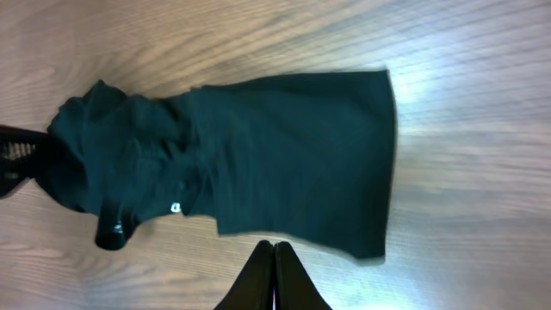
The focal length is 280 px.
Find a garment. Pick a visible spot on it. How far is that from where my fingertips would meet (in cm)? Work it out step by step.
Where the fingertips would meet: pixel (272, 256), depth ~ 9.5 cm
Garment: pixel (261, 153), depth ~ 28.5 cm
Ahead = object depth - fingertip depth = 28.5 - 9.5 = 19.0 cm
Right of the fingertips ~ -1.2 cm
Down from the fingertips ~ -3.5 cm
Total distance = sqrt(ahead**2 + right**2 + down**2) = sqrt(19.0**2 + (-1.2)**2 + (-3.5)**2) = 19.4 cm
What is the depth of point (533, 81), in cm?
20.7
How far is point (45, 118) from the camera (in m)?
0.43
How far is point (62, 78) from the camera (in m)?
0.41
